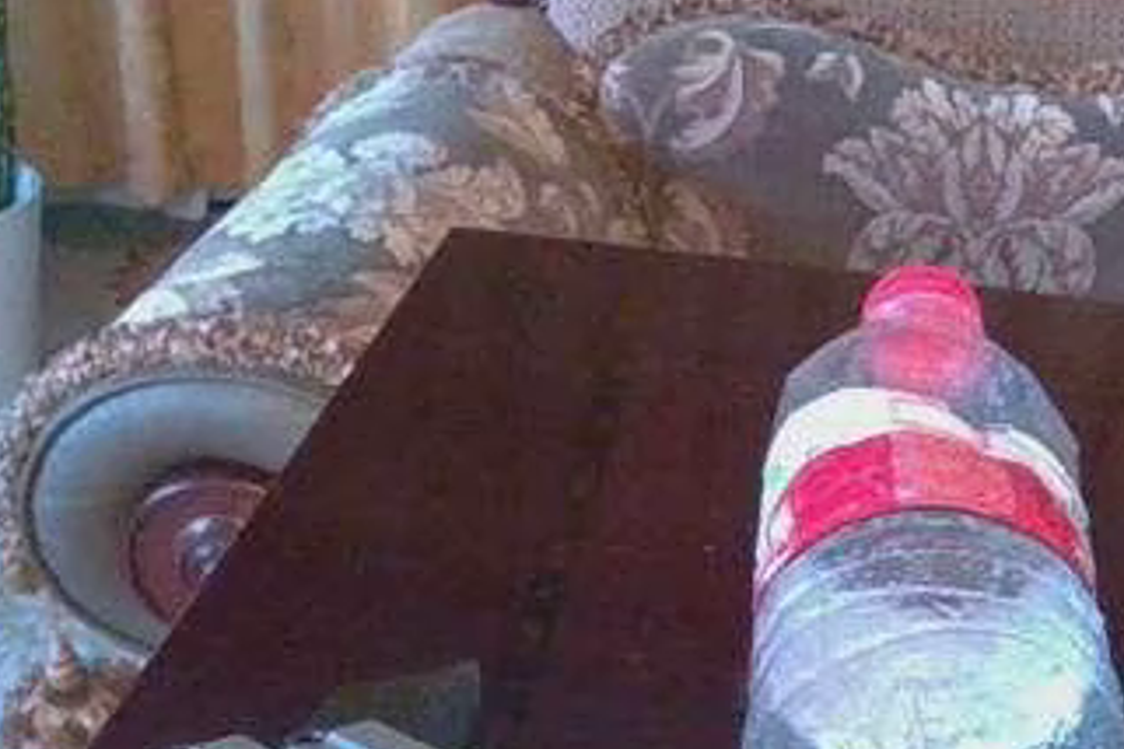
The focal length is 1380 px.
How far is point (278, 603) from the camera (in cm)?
30.5
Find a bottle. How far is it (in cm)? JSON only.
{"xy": [929, 666], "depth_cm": 21.1}
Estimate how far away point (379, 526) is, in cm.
33.0
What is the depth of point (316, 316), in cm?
85.2
